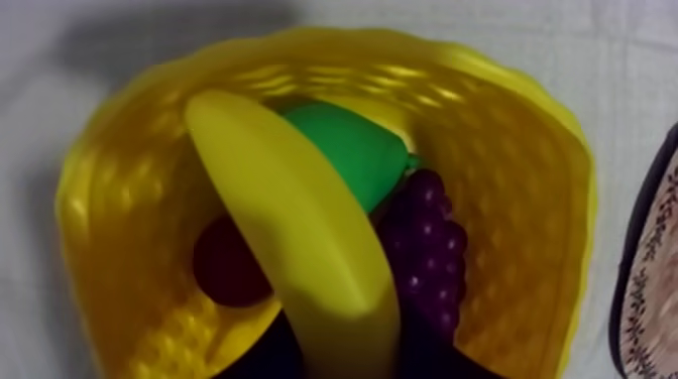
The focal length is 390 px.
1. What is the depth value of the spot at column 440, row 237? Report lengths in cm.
17.3 centimetres
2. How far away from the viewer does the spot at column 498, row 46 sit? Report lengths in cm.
21.6 centimetres
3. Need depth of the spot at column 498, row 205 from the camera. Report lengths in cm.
16.3 centimetres
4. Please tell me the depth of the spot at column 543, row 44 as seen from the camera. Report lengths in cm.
21.6 centimetres
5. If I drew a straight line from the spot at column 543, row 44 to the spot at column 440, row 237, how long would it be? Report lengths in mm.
152 millimetres
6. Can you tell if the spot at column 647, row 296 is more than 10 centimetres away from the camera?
yep
